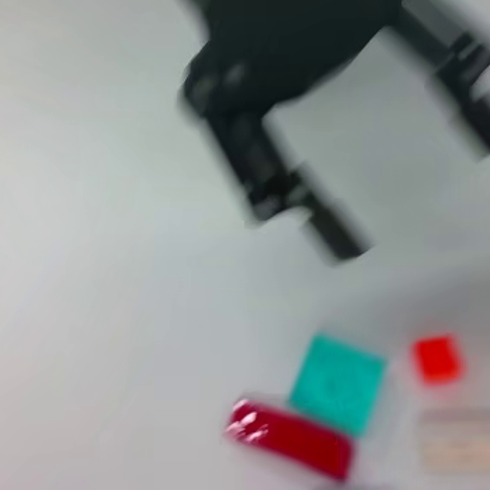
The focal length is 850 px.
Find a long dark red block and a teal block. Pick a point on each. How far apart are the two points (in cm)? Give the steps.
Long dark red block: at (261, 426), depth: about 33.0 cm
Teal block: at (339, 381), depth: about 33.7 cm
Offset in the image plane: about 3.4 cm
Depth offset = 33.7 - 33.0 = 0.7 cm
Straight-line distance = sqrt(offset in the image plane^2 + depth offset^2) = sqrt(3.4^2 + 0.7^2) = 3.5 cm
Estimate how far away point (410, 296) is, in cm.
36.3
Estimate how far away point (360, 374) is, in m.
0.337
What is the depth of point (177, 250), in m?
0.386
